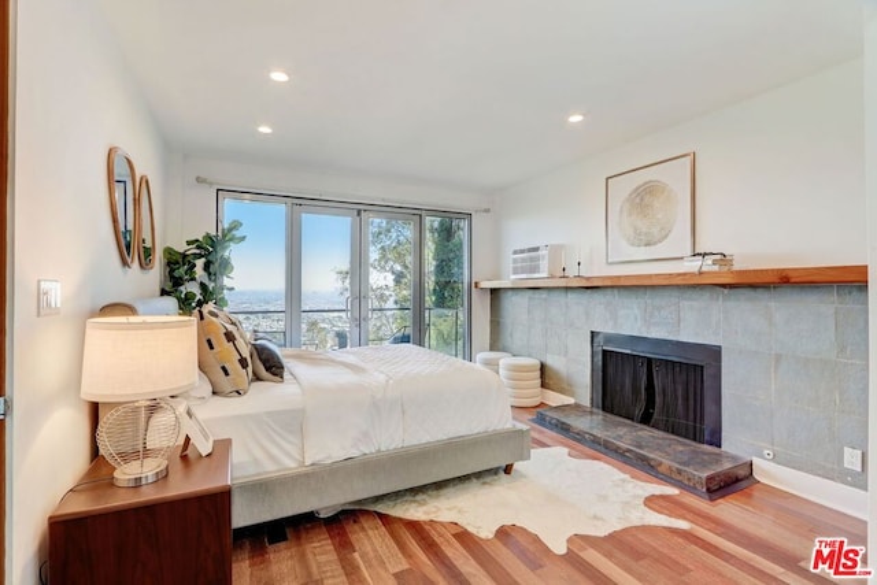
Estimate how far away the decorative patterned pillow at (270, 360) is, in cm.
253.3
